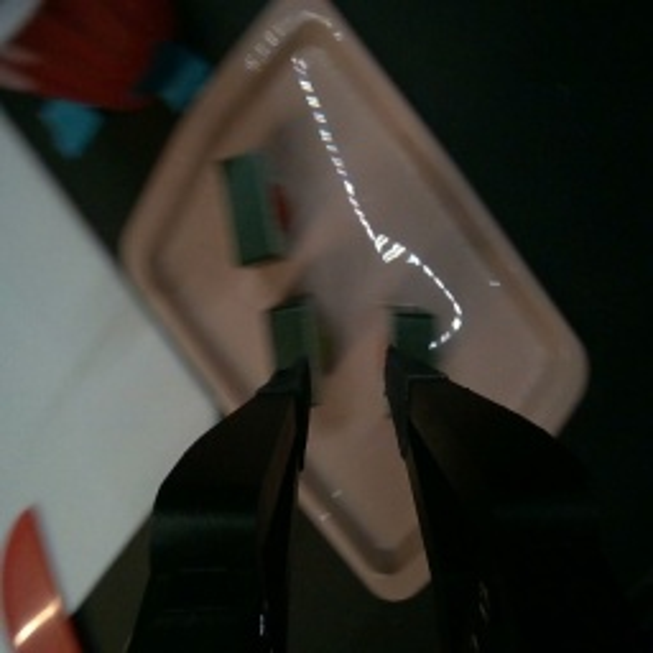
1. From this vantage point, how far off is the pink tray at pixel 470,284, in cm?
Approximately 20.6 cm
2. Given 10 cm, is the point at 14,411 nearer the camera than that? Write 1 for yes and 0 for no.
0
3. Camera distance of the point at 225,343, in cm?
Approximately 21.6 cm
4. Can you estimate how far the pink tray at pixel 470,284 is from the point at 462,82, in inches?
Approximately 3.0 in
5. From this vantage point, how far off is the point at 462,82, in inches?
Approximately 7.8 in
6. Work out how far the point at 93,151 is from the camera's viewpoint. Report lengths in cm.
Approximately 21.3 cm
